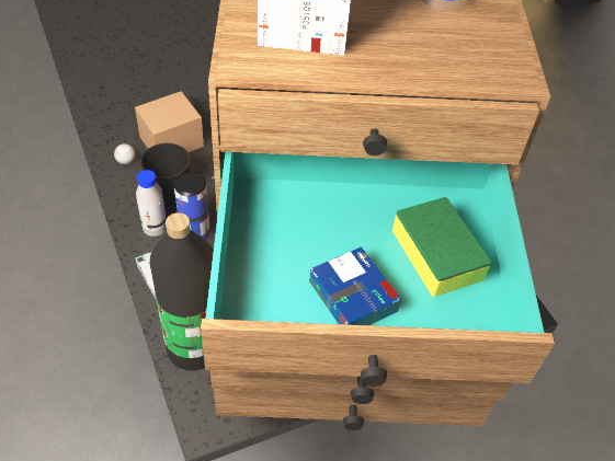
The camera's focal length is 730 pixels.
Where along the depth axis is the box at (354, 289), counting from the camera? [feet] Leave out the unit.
2.8

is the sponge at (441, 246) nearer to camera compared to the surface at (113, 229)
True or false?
True.

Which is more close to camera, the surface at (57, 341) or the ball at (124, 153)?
ball at (124, 153)

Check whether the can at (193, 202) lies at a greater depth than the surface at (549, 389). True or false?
False.

